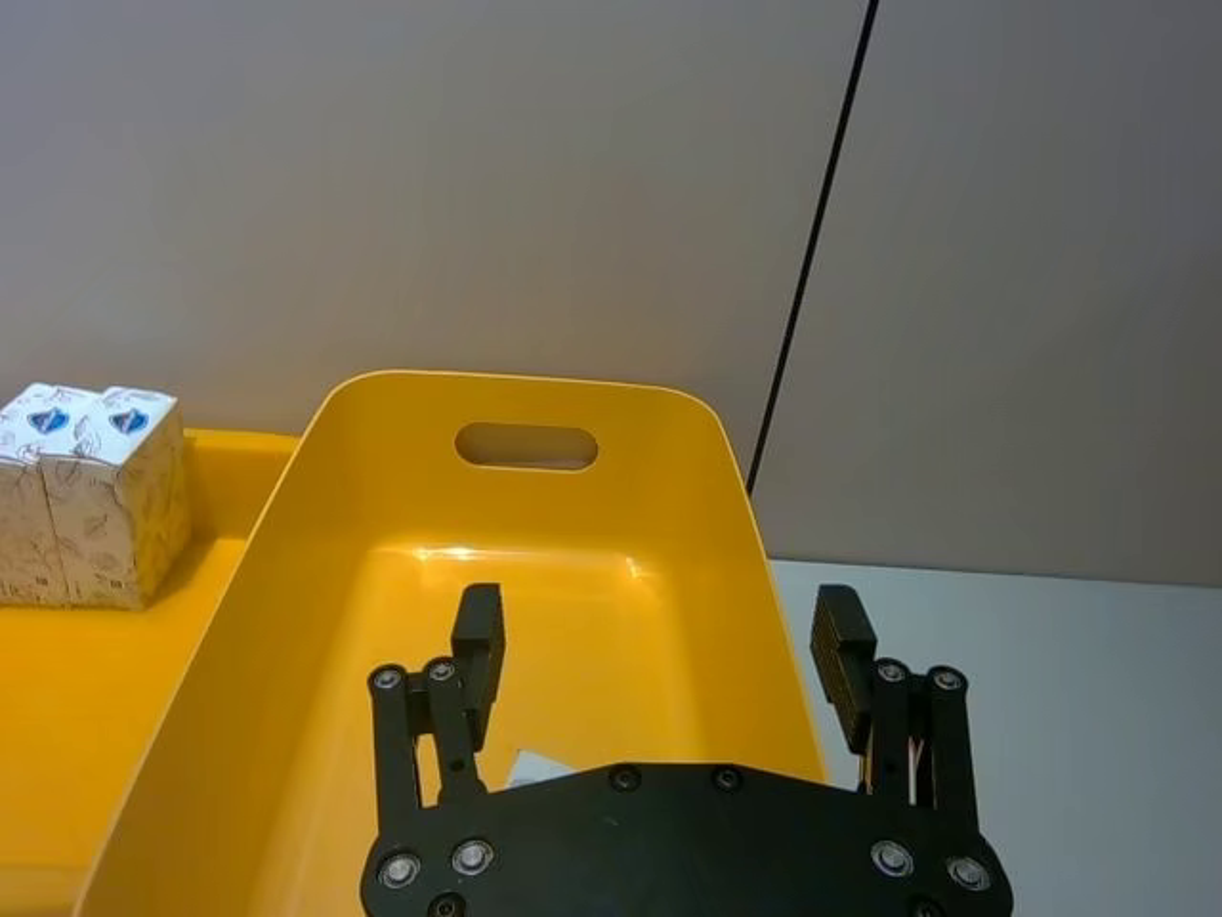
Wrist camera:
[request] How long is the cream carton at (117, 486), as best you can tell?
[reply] 111 millimeters.
